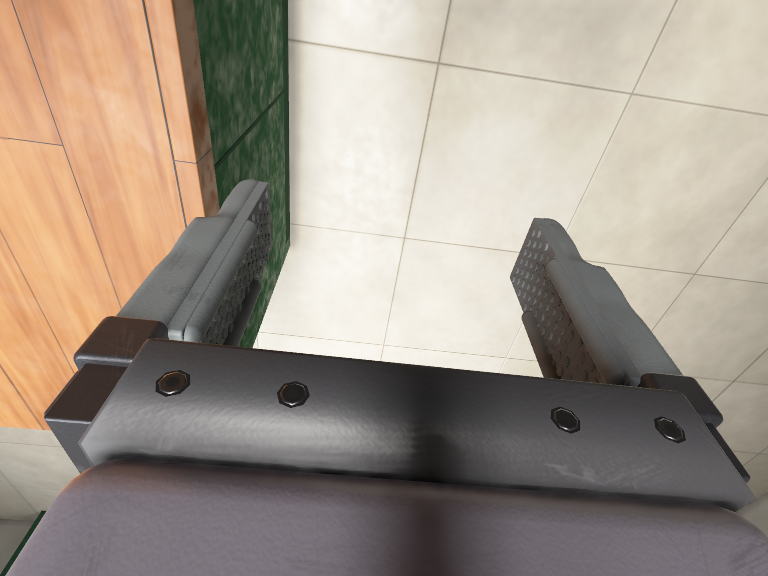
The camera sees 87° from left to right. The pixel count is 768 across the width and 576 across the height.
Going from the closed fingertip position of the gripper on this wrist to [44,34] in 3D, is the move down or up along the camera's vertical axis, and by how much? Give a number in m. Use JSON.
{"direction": "up", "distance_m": 0.262}

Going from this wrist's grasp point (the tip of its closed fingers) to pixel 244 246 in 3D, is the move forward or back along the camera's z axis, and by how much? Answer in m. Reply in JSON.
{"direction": "back", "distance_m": 0.042}

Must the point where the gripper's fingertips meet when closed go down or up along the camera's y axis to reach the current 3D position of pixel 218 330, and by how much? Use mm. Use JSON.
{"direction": "down", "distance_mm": 31}

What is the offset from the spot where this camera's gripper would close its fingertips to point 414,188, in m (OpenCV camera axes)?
(0.103, -0.332, 1.276)

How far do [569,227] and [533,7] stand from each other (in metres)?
0.741

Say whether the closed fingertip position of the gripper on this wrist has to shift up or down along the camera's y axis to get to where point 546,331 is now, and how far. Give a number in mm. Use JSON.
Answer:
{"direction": "down", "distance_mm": 35}

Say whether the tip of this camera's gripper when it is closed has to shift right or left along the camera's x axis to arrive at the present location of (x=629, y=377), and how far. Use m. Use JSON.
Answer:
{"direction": "right", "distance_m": 0.049}

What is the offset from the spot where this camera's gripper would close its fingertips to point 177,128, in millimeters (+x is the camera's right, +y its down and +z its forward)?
(-268, -182, 359)

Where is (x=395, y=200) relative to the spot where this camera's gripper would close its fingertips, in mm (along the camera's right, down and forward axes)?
(36, -296, 1306)

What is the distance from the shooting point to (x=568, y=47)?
1157 mm

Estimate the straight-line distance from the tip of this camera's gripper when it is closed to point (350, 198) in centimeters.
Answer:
134.4

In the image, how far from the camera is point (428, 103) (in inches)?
49.37

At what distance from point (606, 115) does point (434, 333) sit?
1071mm

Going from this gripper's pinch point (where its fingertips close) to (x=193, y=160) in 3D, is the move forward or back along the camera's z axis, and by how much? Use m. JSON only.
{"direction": "forward", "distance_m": 0.384}

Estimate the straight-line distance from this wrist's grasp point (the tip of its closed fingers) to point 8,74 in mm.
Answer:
599

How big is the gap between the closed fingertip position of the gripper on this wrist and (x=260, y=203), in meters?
0.051

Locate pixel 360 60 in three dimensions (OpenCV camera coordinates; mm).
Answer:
(-69, -669, 1184)

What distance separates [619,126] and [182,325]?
153.8 cm

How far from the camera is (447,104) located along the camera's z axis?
1255mm

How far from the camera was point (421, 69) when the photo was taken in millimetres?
1196
